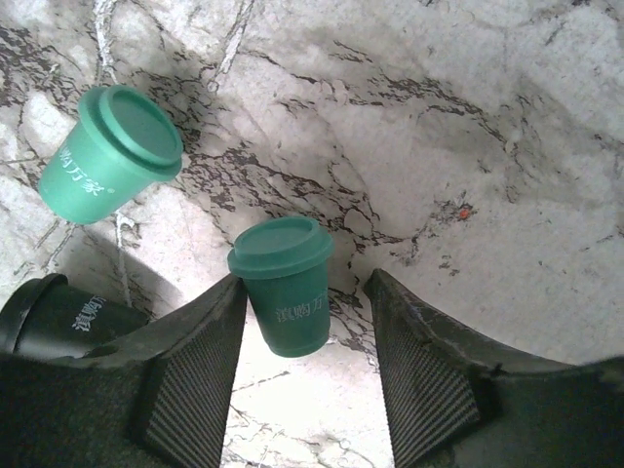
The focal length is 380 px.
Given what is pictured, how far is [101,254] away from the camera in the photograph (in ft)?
0.507

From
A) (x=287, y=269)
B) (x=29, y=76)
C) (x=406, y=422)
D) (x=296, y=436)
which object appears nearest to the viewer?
(x=406, y=422)

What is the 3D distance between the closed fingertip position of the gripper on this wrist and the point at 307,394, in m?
0.052

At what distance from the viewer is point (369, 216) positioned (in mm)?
148

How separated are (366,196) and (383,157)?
0.052 ft

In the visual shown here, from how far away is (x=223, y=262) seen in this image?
0.503ft

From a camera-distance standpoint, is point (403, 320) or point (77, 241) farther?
point (77, 241)

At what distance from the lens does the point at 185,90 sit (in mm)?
142

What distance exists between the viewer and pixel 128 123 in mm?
119

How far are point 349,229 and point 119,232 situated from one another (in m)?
0.092

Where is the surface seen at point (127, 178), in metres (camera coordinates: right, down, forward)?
(-0.060, -0.018, 0.122)

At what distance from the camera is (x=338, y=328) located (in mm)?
157

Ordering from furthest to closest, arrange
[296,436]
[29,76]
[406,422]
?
[296,436] > [29,76] > [406,422]

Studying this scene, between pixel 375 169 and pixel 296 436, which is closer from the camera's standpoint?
pixel 375 169

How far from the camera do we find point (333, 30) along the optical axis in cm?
13.6

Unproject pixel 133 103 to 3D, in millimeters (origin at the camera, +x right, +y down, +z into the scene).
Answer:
(-60, -44, 127)

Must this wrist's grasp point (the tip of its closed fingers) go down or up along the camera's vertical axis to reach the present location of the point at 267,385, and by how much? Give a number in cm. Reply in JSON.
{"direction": "down", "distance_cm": 4.6}

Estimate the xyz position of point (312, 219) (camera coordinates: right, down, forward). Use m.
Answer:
(-0.001, -0.006, 0.139)

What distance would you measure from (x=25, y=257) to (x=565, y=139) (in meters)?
0.217

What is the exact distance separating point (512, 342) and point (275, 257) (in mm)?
106

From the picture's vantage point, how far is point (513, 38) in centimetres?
13.5

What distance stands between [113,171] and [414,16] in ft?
0.378

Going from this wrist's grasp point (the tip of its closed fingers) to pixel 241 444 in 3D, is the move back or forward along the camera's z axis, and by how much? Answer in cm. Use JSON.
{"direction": "forward", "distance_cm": 2.0}

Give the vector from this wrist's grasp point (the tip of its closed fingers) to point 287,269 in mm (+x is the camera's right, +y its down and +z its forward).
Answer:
(-3, -7, -28)

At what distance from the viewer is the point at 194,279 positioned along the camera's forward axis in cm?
15.5

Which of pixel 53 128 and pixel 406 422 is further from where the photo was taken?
pixel 53 128

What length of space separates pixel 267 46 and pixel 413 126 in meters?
0.061
